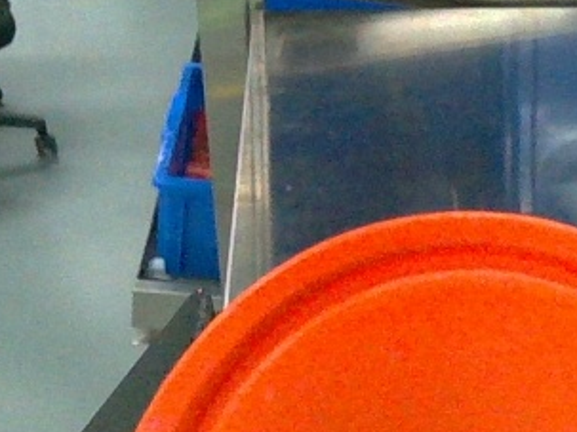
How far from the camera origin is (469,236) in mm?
72

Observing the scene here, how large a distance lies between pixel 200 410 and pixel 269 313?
0.011 m

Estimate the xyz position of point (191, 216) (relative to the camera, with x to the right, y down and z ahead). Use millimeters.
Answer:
(-130, -2, 1037)

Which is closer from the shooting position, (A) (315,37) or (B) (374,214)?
(B) (374,214)

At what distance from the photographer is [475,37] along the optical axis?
68.8 centimetres

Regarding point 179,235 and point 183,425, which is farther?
point 179,235

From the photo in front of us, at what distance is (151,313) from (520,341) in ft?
3.397

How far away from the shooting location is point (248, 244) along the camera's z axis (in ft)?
1.485

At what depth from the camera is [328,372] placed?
0.241 ft

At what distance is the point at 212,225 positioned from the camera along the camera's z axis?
41.14 inches

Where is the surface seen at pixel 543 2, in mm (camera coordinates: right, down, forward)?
(259, -218, 752)

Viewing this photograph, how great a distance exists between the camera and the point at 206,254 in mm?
1084

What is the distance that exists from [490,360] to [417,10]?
711 mm

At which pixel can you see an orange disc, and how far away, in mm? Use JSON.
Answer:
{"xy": [482, 417], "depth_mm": 73}

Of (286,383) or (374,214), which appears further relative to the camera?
(374,214)

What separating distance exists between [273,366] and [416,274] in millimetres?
16

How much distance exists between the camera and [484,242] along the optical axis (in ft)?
0.236

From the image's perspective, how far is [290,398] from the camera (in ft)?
0.240
